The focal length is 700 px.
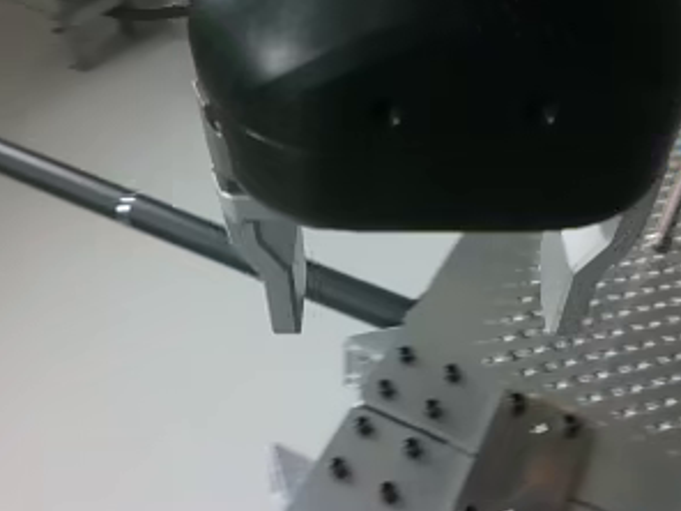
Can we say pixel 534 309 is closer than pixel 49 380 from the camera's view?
Yes

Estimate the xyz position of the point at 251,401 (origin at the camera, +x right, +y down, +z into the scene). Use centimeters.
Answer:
(-16.0, 26.4, 126.1)

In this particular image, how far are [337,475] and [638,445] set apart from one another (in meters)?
0.170

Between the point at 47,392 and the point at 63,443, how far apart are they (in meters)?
0.120

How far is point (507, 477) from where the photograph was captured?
36.2cm

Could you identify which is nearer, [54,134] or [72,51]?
[54,134]

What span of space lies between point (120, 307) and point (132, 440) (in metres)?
0.327

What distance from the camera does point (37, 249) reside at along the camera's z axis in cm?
156.0

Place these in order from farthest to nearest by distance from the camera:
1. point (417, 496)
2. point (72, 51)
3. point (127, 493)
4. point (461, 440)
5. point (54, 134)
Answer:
point (72, 51) > point (54, 134) > point (127, 493) > point (461, 440) > point (417, 496)

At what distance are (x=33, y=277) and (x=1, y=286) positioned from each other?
0.207 feet

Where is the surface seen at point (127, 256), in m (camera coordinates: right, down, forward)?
(-0.460, 0.003, 1.543)

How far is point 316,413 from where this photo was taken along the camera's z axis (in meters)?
1.238

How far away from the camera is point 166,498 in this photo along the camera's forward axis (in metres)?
1.122

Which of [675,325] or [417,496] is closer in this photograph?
[417,496]

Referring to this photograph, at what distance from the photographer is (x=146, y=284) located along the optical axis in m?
1.485

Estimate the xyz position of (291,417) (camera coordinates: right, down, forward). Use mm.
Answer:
(-88, 288, 1235)

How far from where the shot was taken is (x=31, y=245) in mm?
1572

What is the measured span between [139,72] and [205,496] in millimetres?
1336

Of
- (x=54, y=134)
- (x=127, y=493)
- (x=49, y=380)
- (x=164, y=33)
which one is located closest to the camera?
(x=127, y=493)

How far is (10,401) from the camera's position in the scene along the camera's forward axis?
4.166 ft

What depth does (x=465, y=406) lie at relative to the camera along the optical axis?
401 millimetres

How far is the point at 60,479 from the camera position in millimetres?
1148

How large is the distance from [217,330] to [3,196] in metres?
0.690
